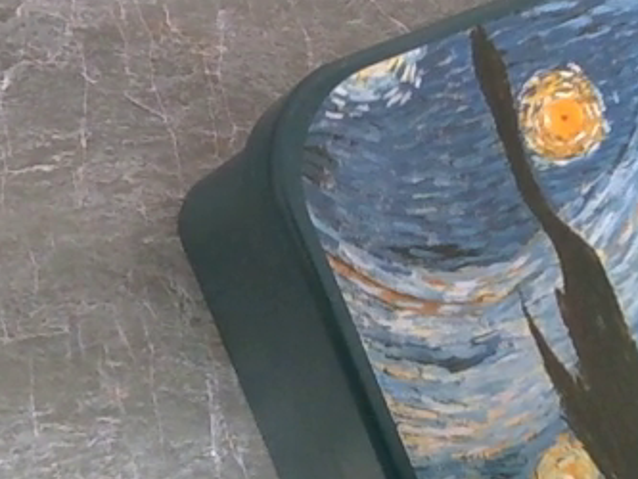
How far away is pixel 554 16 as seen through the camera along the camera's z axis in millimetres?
105

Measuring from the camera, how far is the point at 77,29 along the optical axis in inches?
6.10

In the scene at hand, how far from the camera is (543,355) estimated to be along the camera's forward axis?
0.100 metres

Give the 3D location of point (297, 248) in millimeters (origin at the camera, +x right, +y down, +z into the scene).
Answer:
(-3, 1, 90)

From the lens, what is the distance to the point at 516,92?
10.2 cm

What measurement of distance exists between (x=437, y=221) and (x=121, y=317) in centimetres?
8.2

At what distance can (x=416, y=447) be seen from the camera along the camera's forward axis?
0.312ft

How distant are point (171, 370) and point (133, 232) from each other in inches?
1.19

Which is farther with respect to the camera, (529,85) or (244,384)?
(244,384)

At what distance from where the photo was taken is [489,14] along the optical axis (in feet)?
0.332

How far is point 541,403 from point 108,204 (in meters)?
0.094

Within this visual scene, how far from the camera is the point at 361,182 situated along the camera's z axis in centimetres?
9.3

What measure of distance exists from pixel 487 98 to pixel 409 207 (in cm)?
1.8

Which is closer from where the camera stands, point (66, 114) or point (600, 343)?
point (600, 343)

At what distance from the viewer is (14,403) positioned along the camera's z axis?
0.472 feet

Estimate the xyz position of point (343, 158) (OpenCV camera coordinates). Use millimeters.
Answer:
(3, -10, 92)

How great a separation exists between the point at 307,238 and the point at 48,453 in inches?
3.47

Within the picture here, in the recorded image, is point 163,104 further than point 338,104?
Yes

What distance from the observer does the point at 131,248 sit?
15.5 centimetres

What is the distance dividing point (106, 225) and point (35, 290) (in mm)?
20

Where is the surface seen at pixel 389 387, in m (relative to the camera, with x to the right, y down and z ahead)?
(0.008, 0.018, 0.093)
